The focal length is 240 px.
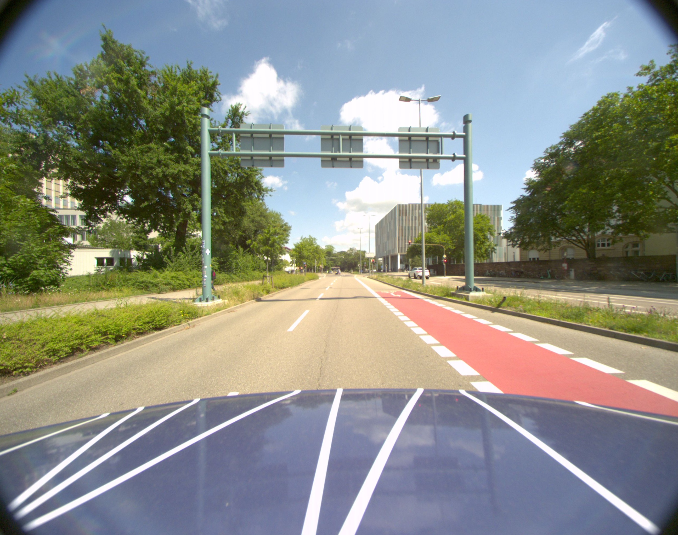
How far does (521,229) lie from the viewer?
2890cm

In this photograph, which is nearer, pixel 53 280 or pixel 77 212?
pixel 53 280

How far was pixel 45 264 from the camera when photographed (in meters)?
10.5

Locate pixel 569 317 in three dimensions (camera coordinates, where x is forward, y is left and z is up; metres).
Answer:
(5.62, -5.41, -1.13)

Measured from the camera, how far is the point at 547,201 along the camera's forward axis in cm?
2524

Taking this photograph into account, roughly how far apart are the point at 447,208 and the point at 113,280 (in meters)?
51.4

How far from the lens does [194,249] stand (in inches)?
842

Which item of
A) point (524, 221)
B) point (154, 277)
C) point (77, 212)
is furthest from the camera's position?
point (524, 221)

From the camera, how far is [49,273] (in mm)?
10519

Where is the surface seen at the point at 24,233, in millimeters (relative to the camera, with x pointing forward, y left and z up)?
(10294, 13643, 1563)

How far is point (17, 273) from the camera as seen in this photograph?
33.0 feet

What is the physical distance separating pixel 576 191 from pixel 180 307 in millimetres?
29901

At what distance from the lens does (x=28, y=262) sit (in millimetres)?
9832

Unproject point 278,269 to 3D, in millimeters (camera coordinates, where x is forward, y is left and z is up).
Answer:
(43065, 11187, 154)

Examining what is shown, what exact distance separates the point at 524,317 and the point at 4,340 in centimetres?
1103

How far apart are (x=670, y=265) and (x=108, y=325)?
3442 cm

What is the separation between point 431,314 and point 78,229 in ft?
91.3

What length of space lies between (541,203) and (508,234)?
5121 mm

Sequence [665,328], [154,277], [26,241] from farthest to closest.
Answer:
[154,277]
[26,241]
[665,328]

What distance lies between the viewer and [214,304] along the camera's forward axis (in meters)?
9.19

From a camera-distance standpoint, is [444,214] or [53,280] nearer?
[53,280]

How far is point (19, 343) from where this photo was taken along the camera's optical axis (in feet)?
13.3

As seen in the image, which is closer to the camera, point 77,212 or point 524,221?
point 77,212
